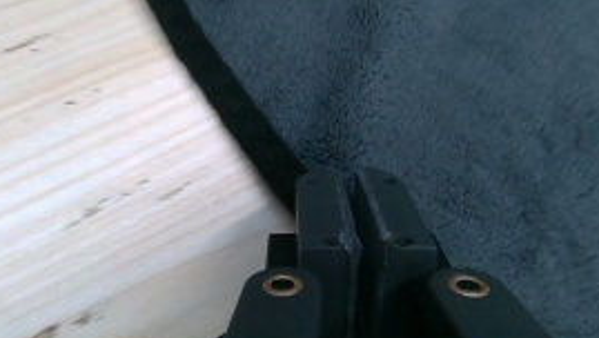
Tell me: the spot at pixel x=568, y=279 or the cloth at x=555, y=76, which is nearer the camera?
It's the spot at pixel x=568, y=279.
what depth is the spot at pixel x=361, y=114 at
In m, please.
I'd estimate 0.135m.
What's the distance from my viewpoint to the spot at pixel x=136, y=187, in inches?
The spot at pixel x=136, y=187 sits about 4.8in away.
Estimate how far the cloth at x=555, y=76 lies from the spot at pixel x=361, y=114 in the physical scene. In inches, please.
Around 2.5in.
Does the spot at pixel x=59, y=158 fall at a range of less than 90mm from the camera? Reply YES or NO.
NO
